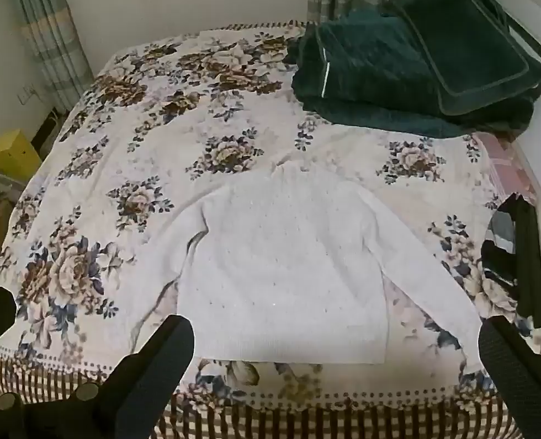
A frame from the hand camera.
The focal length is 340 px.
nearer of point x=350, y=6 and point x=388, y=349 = point x=388, y=349
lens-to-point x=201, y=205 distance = 80.7 cm
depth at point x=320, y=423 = 50.5 cm
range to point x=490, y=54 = 71.1 cm
